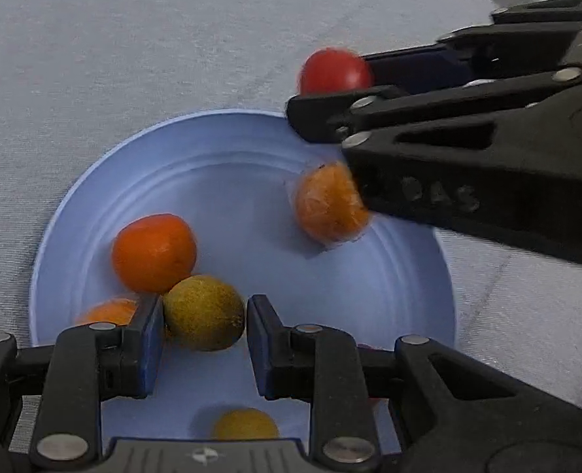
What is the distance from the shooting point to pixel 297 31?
31.4 centimetres

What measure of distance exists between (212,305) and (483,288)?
7.36 inches

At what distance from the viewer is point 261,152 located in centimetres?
25.6

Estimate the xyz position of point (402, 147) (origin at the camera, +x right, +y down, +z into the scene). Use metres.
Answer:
(0.025, -0.019, 0.103)

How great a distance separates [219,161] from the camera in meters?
0.250

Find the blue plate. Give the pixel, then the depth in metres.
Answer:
(65, 222), 0.202 metres

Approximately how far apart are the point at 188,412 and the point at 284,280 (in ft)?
0.260

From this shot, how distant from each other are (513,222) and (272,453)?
60 millimetres

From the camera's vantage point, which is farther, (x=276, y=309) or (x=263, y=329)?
(x=276, y=309)

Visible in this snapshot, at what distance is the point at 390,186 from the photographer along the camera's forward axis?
0.356 feet

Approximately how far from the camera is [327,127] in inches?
6.47

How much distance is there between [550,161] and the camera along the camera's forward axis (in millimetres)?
79

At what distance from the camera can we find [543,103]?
0.096m

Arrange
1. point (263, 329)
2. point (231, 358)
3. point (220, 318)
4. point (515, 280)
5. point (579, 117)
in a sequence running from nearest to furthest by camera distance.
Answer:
point (579, 117) < point (263, 329) < point (220, 318) < point (231, 358) < point (515, 280)

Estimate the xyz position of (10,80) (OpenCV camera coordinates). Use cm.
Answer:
(-16.5, -9.2, 24.3)

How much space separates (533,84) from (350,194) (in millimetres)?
129

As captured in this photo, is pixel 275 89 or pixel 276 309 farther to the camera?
pixel 275 89

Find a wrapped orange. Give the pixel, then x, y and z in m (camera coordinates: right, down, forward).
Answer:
(327, 209), at (0.017, -0.013, 0.228)

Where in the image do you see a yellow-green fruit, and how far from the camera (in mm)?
(205,311), 141 mm

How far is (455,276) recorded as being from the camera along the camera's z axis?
268mm
